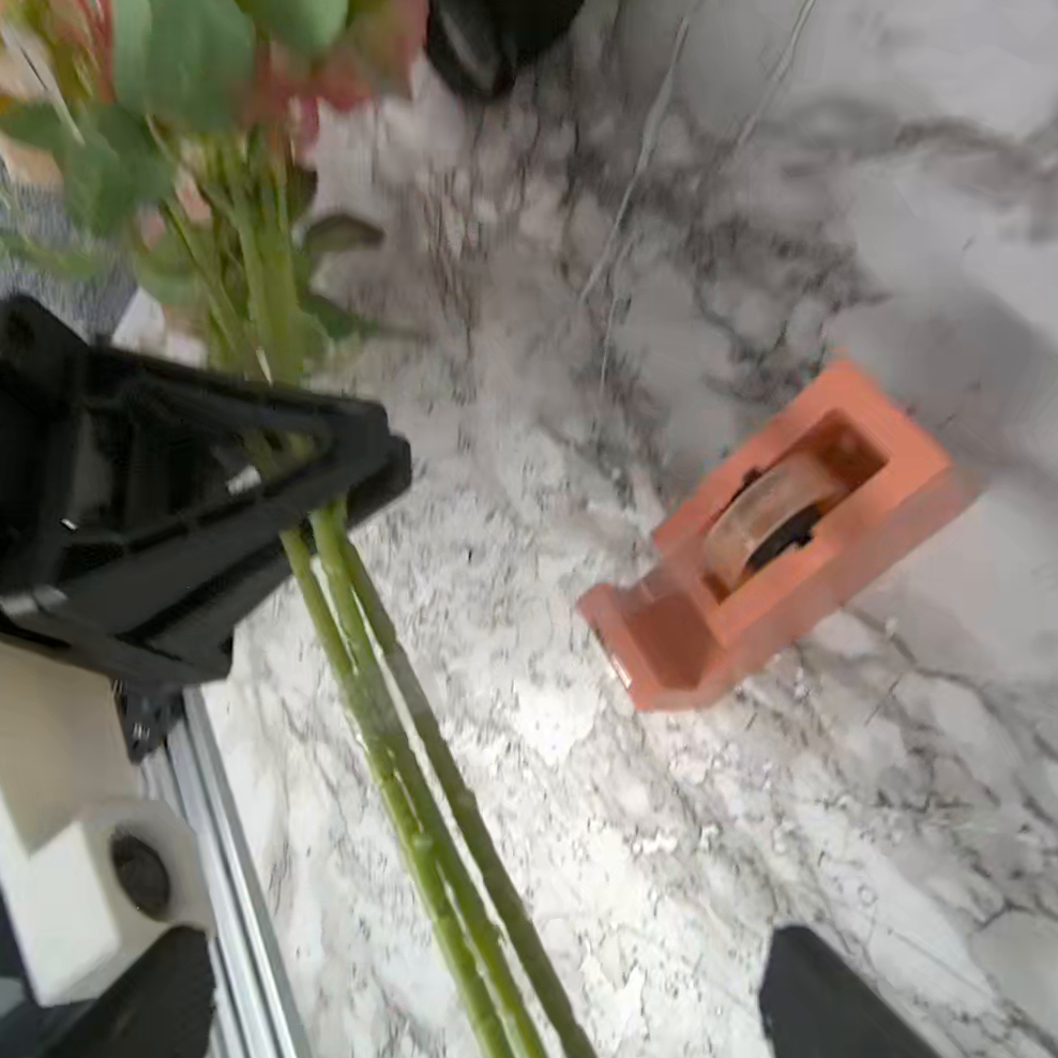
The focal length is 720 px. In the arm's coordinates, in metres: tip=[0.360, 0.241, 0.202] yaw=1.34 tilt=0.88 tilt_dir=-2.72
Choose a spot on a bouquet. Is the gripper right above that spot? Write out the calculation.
Bouquet: at (149, 70)
Spot straight below the gripper: (826, 821)
Gap right in the picture ≈ -0.116 m
Gap up in the picture ≈ 0.194 m
Picture right, in the arm's axes = (cos(yaw), sin(yaw)) = (cos(1.34), sin(1.34)) = (0.229, 0.973)
Picture up, in the arm's axes = (-sin(yaw), cos(yaw)) = (-0.973, 0.229)
Move = gap right × picture right + gap up × picture up = -0.116 × (0.229, 0.973) + 0.194 × (-0.973, 0.229) = (-0.215, -0.068) m
New position = tip + move = (0.360, 0.241) + (-0.215, -0.068) = (0.145, 0.173) m
Length of the move = √((-0.215)² + (-0.068)²) = 0.225 m
Lined up (within 0.02 m)? 0.225 ≥ 0.02, so no
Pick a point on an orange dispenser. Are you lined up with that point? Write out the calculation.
Orange dispenser: at (842, 485)
Spot straight below the gripper: (826, 821)
Gap right in the picture ≈ 0.022 m
Gap up in the picture ≈ 0.097 m
Picture right, in the arm's axes = (cos(yaw), sin(yaw)) = (cos(1.34), sin(1.34)) = (0.229, 0.973)
Picture up, in the arm's axes = (-sin(yaw), cos(yaw)) = (-0.973, 0.229)
Move = gap right × picture right + gap up × picture up = 0.022 × (0.229, 0.973) + 0.097 × (-0.973, 0.229) = (-0.089, 0.044) m
New position = tip + move = (0.360, 0.241) + (-0.089, 0.044) = (0.271, 0.285) m
Length of the move = √((-0.089)² + 0.044²) = 0.099 m
Lined up (within 0.02 m)? 0.099 ≥ 0.02, so no
